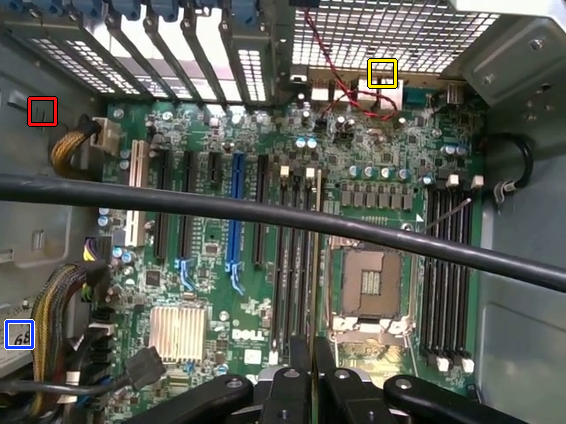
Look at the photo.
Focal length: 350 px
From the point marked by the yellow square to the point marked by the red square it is 24.1 centimeters.
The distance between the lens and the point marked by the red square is 22.9 centimeters.
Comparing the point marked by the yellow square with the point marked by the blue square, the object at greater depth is the point marked by the yellow square.
